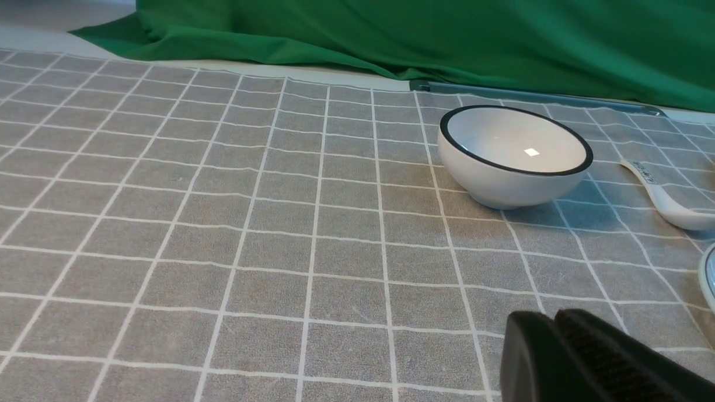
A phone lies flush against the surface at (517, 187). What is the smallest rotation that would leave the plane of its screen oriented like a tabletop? 67 degrees.
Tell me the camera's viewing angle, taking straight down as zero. 56 degrees.
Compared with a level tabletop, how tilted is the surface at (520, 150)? 34 degrees.
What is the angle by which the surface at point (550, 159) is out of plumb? 49 degrees.
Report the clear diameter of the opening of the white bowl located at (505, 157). 10.2 cm.
